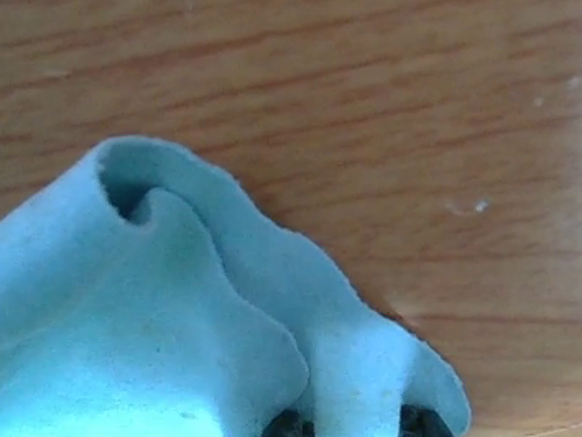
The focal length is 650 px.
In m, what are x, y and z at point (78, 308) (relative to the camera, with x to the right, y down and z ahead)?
(-0.026, 0.011, 0.080)

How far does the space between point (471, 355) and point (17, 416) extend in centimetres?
6.5

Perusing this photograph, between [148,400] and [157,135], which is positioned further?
[148,400]

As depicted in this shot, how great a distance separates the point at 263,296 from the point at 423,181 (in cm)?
2.5

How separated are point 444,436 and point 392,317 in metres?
0.016

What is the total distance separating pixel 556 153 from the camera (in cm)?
6.6

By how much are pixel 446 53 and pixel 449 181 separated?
15mm

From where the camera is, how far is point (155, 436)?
98 millimetres

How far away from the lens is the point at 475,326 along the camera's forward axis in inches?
3.19

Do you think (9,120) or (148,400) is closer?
(9,120)

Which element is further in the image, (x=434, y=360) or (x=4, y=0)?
(x=434, y=360)

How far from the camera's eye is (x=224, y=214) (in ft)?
0.243

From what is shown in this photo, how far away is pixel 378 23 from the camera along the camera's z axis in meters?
0.060

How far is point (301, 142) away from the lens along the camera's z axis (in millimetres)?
68

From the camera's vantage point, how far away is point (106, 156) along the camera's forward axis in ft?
0.229

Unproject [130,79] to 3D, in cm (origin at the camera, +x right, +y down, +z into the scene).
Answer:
(-1.6, -1.4, 6.6)

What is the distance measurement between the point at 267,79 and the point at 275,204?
1.5 cm

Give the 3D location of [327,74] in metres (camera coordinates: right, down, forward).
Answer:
(0.004, -0.014, 0.063)

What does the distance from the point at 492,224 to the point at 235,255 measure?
0.099 ft

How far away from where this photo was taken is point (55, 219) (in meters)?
0.071

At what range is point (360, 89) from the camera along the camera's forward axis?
0.210 ft
